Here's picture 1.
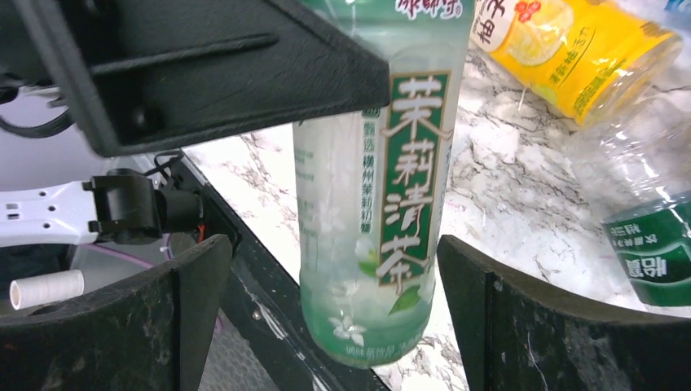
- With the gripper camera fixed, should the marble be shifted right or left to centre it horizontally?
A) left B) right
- A)
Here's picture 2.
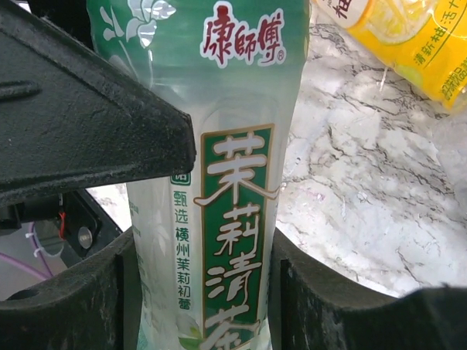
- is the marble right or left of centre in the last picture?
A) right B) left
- A)
